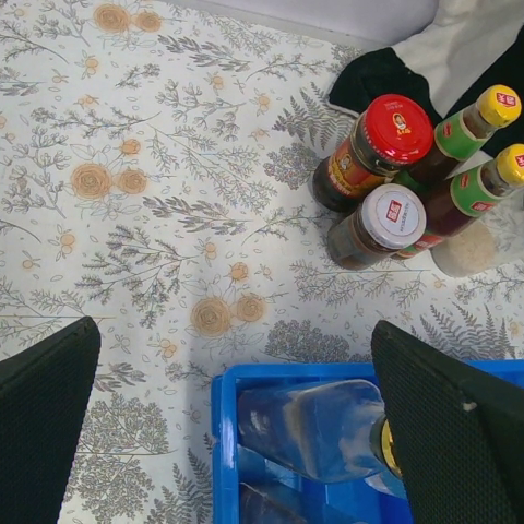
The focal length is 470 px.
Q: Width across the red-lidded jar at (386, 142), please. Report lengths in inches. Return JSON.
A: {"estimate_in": 2.2}
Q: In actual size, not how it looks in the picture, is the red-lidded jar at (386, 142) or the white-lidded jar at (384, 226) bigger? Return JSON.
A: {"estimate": "red-lidded jar"}
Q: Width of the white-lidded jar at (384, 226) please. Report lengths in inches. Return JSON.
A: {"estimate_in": 2.0}
